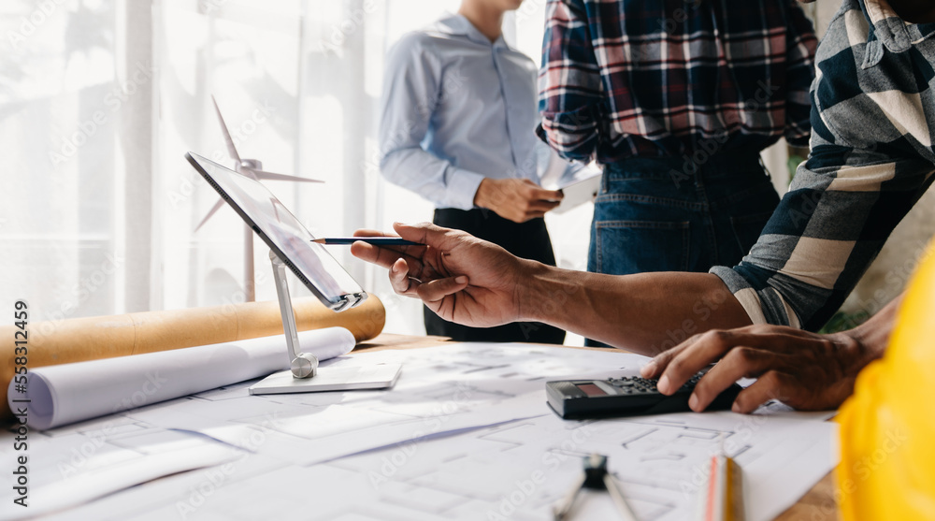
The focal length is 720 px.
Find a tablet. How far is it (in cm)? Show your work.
Position in the image: (282, 235)
Edge pixels: (189, 152), (357, 304)
Apparent size = √((357 − 189)² + (304 − 152)²) = 227 px
Physical size ≈ 21.3 cm
Depth = focal length × physical size ÷ apparent size = 720 × 21.3 ÷ 227 = 67.6 cm
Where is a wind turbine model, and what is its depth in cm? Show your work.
Position in the image: (252, 174)
Edge pixels: (213, 97), (251, 301)
Apparent size = √((251 − 213)² + (301 − 97)²) = 208 px
Physical size ≈ 30.4 cm
Depth = focal length × physical size ÷ apparent size = 720 × 30.4 ÷ 208 = 105.2 cm
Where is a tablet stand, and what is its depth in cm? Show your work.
Position in the image: (309, 360)
Edge pixels: (269, 261), (383, 388)
Apparent size = √((383 − 269)² + (388 − 261)²) = 171 px
Physical size ≈ 16.8 cm
Depth = focal length × physical size ÷ apparent size = 720 × 16.8 ÷ 171 = 70.7 cm
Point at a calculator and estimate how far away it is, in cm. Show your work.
Position in the image: (625, 397)
Edge pixels: (549, 398), (736, 397)
Apparent size = √((736 − 549)² + (398 − 397)²) = 187 px
Physical size ≈ 14.9 cm
Depth = focal length × physical size ÷ apparent size = 720 × 14.9 ÷ 187 = 57.4 cm
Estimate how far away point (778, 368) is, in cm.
57.4
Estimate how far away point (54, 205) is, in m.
1.169
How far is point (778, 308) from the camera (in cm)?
79.3
